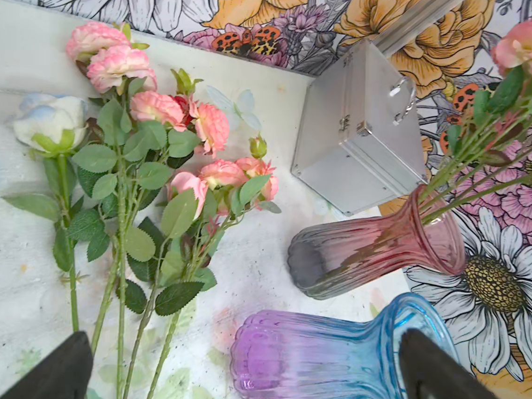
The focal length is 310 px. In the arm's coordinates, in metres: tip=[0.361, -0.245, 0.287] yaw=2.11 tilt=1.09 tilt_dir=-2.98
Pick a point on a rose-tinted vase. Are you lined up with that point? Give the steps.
Rose-tinted vase: at (339, 254)
Going straight down, the gripper lands at: (80, 353)
Error right in the picture ~ 0.284 m
Error up in the picture ~ 0.113 m
Picture right, in the arm's axes = (cos(yaw), sin(yaw)) = (cos(2.11), sin(2.11)) = (-0.513, 0.858)
Picture up, in the arm's axes = (-sin(yaw), cos(yaw)) = (-0.858, -0.513)
Move = error right * picture right + error up * picture up = 0.284 * (-0.513, 0.858) + 0.113 * (-0.858, -0.513) = (-0.243, 0.186) m
Goal = tip + move = (0.361, -0.245) + (-0.243, 0.186) = (0.118, -0.059) m
Length of the move = sqrt((-0.243)**2 + 0.186**2) = 0.306 m
Lined up (within 0.02 m)? 0.306 >= 0.02, so no
